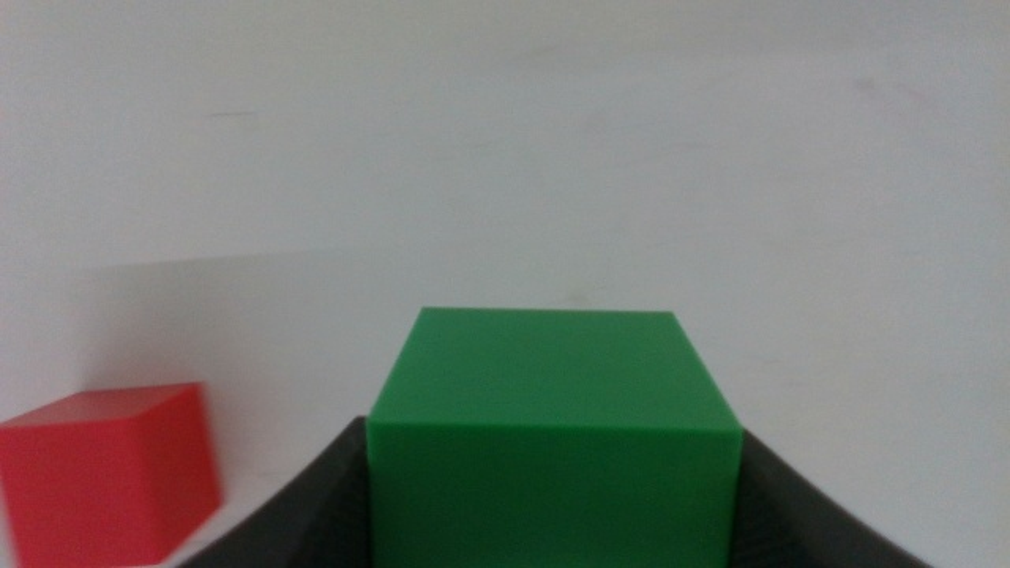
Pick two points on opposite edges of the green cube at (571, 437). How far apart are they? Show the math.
True size ≈ 5.4 cm
Opposite edges: (368, 437), (740, 437)
Apparent size = 740 − 368 = 372 px
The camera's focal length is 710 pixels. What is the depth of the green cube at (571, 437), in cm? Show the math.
Depth = focal length × true size ÷ apparent size = 710 × 5.4 ÷ 372 = 10.3 cm
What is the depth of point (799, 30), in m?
0.26
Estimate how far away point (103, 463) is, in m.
0.21
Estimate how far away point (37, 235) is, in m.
0.27
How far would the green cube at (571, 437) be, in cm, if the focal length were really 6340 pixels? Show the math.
Depth = focal length × true size ÷ apparent size = 6340 × 5.4 ÷ 372 = 92.0 cm
